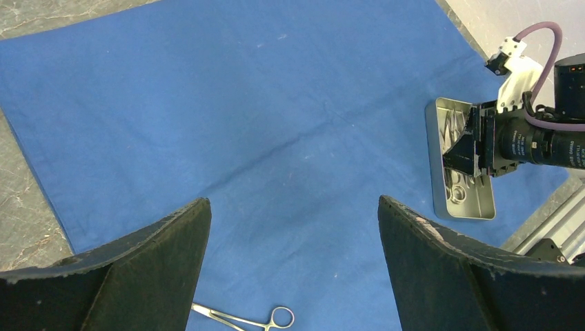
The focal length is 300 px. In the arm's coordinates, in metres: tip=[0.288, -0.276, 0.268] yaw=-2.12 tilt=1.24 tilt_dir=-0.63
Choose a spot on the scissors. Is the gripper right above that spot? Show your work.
Scissors: pixel (203, 310)
Where the gripper would land: (250, 247)
Error right in the image ~ -0.049 m
Error up in the image ~ -0.071 m
Image right, in the arm's axes = (cos(yaw), sin(yaw)) = (cos(-2.12), sin(-2.12)) = (-0.522, -0.853)
Image up, in the arm's axes = (-sin(yaw), cos(yaw)) = (0.853, -0.522)
Move = error right * image right + error up * image up = -0.049 * (-0.522, -0.853) + (-0.071) * (0.853, -0.522) = (-0.035, 0.079) m
New position = tip + move = (0.288, -0.276) + (-0.035, 0.079) = (0.253, -0.197) m
Distance to move = sqrt((-0.035)**2 + 0.079**2) = 0.086 m
Lined up (within 0.02 m)? 0.086 >= 0.02, so no
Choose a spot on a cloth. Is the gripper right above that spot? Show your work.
Cloth: pixel (246, 103)
Where the gripper would land: (250, 247)
Error right in the image ~ -0.015 m
Error up in the image ~ 0.201 m
Image right, in the arm's axes = (cos(yaw), sin(yaw)) = (cos(-2.12), sin(-2.12)) = (-0.522, -0.853)
Image up, in the arm's axes = (-sin(yaw), cos(yaw)) = (0.853, -0.522)
Move = error right * image right + error up * image up = -0.015 * (-0.522, -0.853) + 0.201 * (0.853, -0.522) = (0.179, -0.092) m
New position = tip + move = (0.288, -0.276) + (0.179, -0.092) = (0.467, -0.368) m
Distance to move = sqrt(0.179**2 + (-0.092)**2) = 0.201 m
Lined up (within 0.02 m)? 0.201 >= 0.02, so no
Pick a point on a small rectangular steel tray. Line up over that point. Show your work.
Small rectangular steel tray: pixel (461, 192)
Where the gripper would land: (250, 247)
Error right in the image ~ 0.328 m
Error up in the image ~ 0.087 m
Image right, in the arm's axes = (cos(yaw), sin(yaw)) = (cos(-2.12), sin(-2.12)) = (-0.522, -0.853)
Image up, in the arm's axes = (-sin(yaw), cos(yaw)) = (0.853, -0.522)
Move = error right * image right + error up * image up = 0.328 * (-0.522, -0.853) + 0.087 * (0.853, -0.522) = (-0.097, -0.325) m
New position = tip + move = (0.288, -0.276) + (-0.097, -0.325) = (0.191, -0.601) m
Distance to move = sqrt((-0.097)**2 + (-0.325)**2) = 0.339 m
Lined up before the move (within 0.02 m)? 0.339 >= 0.02, so no
